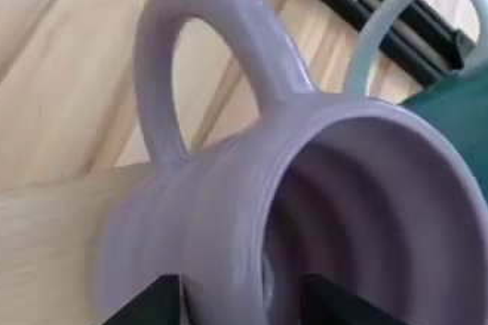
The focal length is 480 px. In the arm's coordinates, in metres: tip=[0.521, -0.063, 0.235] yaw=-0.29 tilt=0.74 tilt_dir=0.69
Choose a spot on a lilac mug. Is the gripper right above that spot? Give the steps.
Lilac mug: at (322, 221)
Spot straight below the gripper: (55, 311)
Offset right in the picture ≈ 0.041 m
Offset up in the picture ≈ 0.024 m
Picture right, in the arm's axes = (cos(yaw), sin(yaw)) = (cos(-0.29), sin(-0.29)) = (0.958, -0.286)
Picture up, in the arm's axes = (-sin(yaw), cos(yaw)) = (0.286, 0.958)
Move = offset right × picture right + offset up × picture up = 0.041 × (0.958, -0.286) + 0.024 × (0.286, 0.958) = (0.046, 0.011) m
New position = tip + move = (0.521, -0.063) + (0.046, 0.011) = (0.567, -0.052) m
Distance to move = √(0.046² + 0.011²) = 0.047 m
Lined up (within 0.02 m)? 0.047 ≥ 0.02, so no
